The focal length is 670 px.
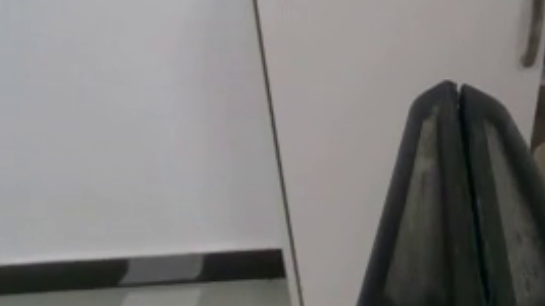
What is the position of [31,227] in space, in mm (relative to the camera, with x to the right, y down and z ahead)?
(-379, 120, 1176)

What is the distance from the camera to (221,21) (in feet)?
2.91

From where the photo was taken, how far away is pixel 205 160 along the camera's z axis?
1.05 metres

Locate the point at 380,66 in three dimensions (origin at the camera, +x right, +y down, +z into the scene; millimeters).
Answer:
(101, -80, 604)

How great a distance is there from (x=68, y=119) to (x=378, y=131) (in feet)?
1.71

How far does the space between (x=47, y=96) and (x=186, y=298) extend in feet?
1.43

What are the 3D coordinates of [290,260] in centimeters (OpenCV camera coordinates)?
(2.5, 12.4, 78.5)

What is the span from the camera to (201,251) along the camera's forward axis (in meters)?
1.19

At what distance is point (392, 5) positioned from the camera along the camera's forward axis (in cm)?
55.7

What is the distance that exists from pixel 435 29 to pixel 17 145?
0.71m

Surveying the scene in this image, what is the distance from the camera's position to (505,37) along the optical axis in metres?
0.57

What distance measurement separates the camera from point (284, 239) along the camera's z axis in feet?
2.48

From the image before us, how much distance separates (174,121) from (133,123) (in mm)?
58

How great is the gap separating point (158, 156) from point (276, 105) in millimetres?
457

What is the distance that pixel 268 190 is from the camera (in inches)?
43.09

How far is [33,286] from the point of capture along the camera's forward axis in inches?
49.62

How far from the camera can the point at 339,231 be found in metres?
0.78

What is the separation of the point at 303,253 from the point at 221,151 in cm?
29.9
